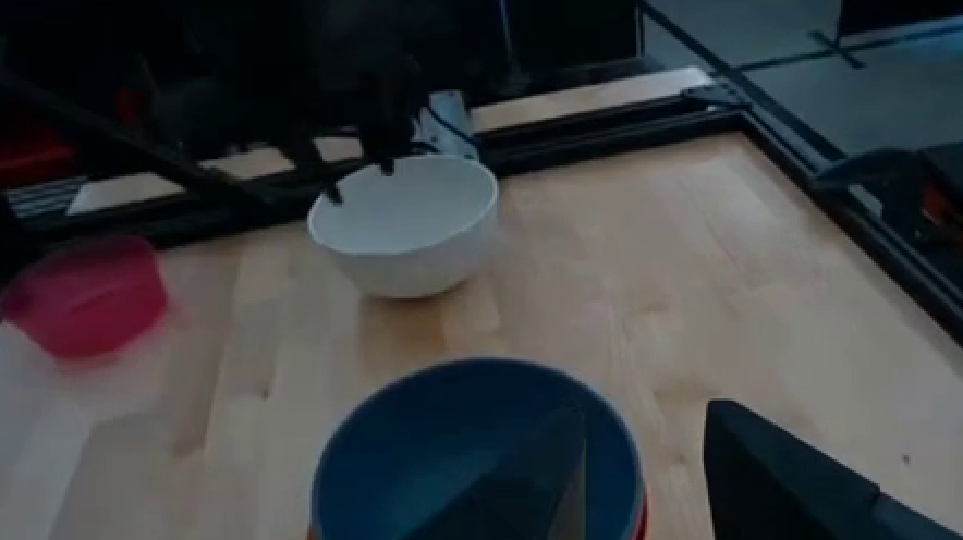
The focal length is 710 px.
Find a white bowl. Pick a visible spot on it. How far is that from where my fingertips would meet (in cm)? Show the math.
Where the fingertips would meet: pixel (639, 434), depth ≈ 10.9 cm
White bowl: pixel (408, 229), depth ≈ 61.6 cm
Ahead = object depth - fingertip depth = 61.6 - 10.9 = 50.7 cm
Right of the fingertips ≈ -15.1 cm
Down from the fingertips ≈ -9.2 cm
Distance = √(ahead² + right² + down²) = √(50.7² + (-15.1)² + (-9.2)²) = 53.7 cm
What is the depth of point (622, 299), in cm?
56.0
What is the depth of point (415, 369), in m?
0.52
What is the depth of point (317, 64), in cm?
38.4
